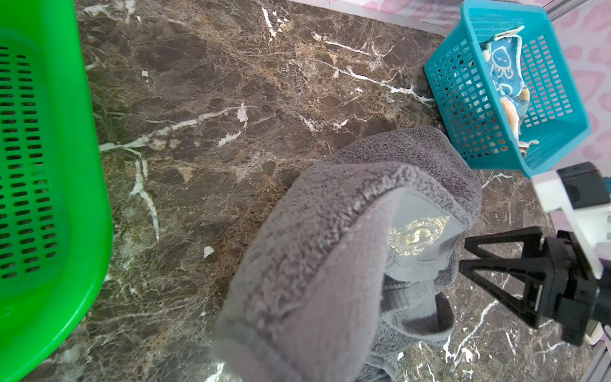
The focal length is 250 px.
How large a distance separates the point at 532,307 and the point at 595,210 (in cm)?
10.3

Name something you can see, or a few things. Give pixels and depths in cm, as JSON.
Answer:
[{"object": "small blue rabbit-print towel", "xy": [501, 68], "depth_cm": 48.0}, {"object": "teal perforated plastic basket", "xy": [449, 83], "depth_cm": 39.9}]

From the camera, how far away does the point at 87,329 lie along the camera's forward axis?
0.667 ft

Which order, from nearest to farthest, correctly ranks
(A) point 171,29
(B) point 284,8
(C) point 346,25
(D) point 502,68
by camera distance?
(A) point 171,29
(B) point 284,8
(C) point 346,25
(D) point 502,68

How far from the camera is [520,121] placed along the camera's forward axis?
53.6cm

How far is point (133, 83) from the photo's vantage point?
241 mm

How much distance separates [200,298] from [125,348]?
0.196 ft

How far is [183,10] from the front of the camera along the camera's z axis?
0.272 metres

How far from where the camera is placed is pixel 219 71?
27.9 centimetres

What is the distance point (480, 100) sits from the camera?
1.188 ft

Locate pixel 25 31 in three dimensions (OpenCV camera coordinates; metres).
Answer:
(-0.221, -0.119, 0.200)

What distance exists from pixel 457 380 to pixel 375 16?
48.3cm

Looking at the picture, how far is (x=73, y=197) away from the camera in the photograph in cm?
13.6

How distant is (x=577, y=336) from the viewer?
222 mm

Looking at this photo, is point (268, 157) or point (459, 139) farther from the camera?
point (459, 139)

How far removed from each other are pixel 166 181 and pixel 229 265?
0.096 m

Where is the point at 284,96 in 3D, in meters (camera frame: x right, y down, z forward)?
(-0.026, -0.112, 0.310)

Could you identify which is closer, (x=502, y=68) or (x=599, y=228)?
(x=599, y=228)
